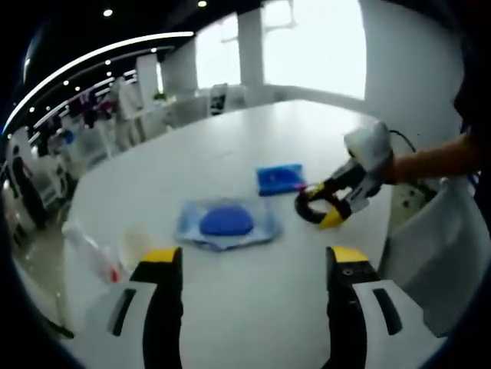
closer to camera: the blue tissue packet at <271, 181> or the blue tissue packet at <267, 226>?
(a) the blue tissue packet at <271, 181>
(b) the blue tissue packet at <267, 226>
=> b
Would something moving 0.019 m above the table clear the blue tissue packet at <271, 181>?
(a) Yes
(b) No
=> b
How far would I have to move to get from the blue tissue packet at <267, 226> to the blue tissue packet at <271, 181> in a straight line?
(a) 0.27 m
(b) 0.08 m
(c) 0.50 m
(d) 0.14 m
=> d
